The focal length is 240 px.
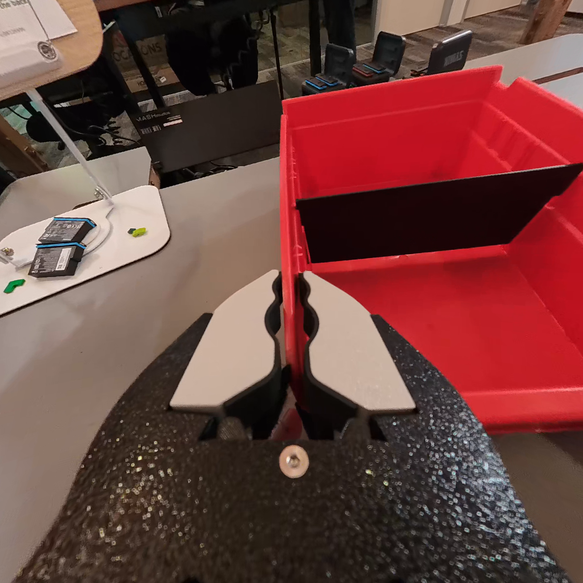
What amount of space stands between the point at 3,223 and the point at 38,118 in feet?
6.012

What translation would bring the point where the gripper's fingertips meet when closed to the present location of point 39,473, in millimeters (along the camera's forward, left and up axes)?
(32, 182, -140)

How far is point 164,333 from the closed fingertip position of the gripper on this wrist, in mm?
157

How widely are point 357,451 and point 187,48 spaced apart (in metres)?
2.350

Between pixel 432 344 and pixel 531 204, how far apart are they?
0.130m

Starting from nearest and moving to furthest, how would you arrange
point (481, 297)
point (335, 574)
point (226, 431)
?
point (335, 574), point (226, 431), point (481, 297)

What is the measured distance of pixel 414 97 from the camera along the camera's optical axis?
245 mm

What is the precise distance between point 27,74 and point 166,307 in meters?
0.236

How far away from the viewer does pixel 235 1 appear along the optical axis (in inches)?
43.36

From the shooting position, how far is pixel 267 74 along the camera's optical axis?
2965mm

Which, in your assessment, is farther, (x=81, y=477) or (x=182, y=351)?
(x=182, y=351)

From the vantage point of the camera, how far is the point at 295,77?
277.3 cm

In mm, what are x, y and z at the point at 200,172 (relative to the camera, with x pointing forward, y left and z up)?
(465, 172, 227)

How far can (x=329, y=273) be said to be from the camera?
242mm

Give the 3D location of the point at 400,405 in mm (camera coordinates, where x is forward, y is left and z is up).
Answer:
(64, -28, -30)

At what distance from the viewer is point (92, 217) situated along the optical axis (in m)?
0.345

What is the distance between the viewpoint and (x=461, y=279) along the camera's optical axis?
0.221 meters

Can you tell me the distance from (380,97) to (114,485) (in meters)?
0.329

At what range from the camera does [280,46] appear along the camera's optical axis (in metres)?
3.562

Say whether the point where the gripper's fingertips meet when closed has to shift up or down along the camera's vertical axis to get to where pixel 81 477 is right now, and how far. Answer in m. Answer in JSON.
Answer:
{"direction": "down", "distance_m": 0.048}

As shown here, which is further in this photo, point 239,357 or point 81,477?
point 239,357

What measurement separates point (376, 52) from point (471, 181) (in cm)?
43.2

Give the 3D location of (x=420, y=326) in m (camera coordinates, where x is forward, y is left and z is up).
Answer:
(0.202, -0.106, -0.029)

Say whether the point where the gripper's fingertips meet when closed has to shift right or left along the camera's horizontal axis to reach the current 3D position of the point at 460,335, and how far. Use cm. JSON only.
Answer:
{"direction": "right", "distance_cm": 13.3}

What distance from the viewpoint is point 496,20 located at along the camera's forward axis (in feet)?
9.920

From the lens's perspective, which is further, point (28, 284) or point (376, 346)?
point (28, 284)

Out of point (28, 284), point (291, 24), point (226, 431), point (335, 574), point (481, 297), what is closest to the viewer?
point (335, 574)
